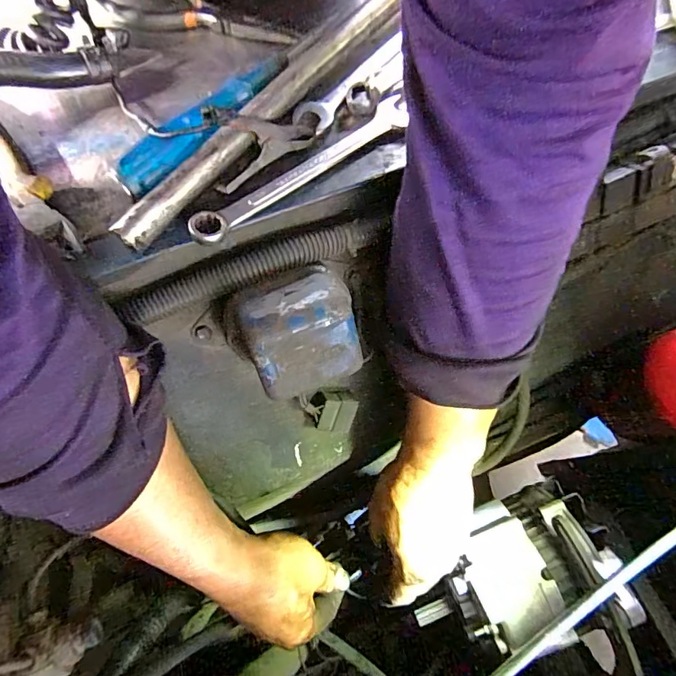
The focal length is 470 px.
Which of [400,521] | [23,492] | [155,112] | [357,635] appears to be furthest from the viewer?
[357,635]

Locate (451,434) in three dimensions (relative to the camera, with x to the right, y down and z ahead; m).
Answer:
(0.079, 0.067, 0.329)

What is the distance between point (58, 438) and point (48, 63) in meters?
0.228

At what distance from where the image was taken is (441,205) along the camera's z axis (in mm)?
241

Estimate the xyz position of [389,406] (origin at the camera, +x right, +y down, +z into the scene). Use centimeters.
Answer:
(6.2, 8.2, 55.9)

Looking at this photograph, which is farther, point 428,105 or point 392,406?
point 392,406

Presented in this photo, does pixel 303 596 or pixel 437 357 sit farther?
pixel 303 596

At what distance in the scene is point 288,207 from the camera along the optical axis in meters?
0.292

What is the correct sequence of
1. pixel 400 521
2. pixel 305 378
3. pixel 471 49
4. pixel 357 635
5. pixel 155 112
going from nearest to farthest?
pixel 471 49 → pixel 305 378 → pixel 155 112 → pixel 400 521 → pixel 357 635

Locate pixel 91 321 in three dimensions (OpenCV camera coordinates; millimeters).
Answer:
(-125, -8, 234)

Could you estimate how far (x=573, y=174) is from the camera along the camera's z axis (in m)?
0.222

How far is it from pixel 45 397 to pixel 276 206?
0.166 meters

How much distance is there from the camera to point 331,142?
1.024 feet

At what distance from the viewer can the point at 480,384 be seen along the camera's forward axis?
29.6cm

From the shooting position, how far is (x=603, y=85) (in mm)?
198

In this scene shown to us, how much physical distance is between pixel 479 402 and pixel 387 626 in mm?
327

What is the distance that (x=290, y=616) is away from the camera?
0.336 metres

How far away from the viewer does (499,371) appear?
300mm

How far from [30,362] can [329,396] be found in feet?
0.706

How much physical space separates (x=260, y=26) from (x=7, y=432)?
12.01 inches

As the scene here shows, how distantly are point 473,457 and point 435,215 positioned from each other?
0.196m

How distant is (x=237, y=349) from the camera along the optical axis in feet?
1.000
